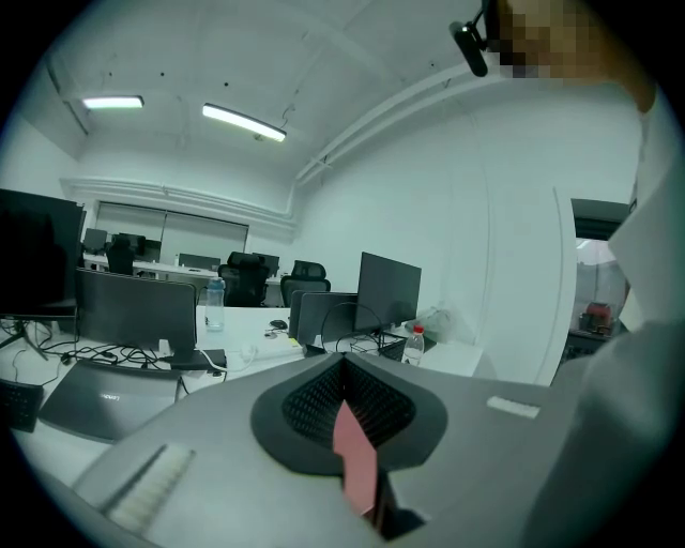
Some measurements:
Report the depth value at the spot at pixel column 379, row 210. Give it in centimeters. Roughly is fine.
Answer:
174 cm.
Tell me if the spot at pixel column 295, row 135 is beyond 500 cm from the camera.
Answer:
No.
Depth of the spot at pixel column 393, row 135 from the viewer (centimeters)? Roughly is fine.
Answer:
166 cm.
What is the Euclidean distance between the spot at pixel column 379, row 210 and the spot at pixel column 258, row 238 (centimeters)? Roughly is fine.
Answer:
271 cm.
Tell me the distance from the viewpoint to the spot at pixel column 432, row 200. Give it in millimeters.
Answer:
1252 mm.
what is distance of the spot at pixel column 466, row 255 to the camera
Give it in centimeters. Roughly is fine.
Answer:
102 cm.
